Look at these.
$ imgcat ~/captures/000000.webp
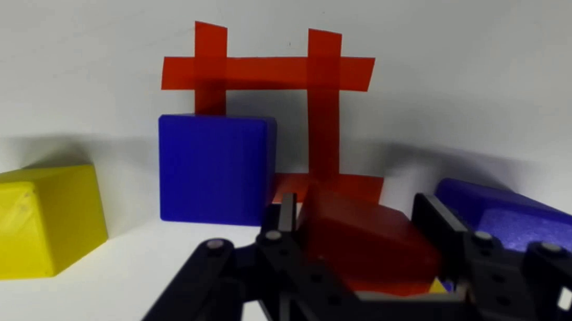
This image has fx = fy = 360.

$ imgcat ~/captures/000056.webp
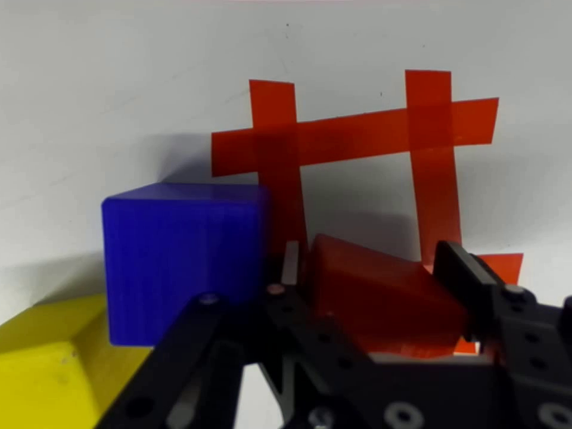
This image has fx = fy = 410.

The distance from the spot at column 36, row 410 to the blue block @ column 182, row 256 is 3.0 inches.
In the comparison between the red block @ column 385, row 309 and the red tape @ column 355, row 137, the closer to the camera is the red block.
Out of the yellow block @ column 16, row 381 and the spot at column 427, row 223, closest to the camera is the yellow block @ column 16, row 381.
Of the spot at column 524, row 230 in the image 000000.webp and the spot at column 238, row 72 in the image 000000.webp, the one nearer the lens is the spot at column 524, row 230 in the image 000000.webp.
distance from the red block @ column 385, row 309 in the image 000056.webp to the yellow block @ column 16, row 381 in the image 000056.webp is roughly 4.9 inches
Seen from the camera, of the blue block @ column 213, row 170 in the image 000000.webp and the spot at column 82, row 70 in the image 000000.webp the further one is the spot at column 82, row 70 in the image 000000.webp.
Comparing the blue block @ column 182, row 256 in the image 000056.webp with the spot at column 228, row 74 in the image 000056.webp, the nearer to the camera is the blue block @ column 182, row 256 in the image 000056.webp.
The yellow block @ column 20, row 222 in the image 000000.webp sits 6.7 inches from the camera.
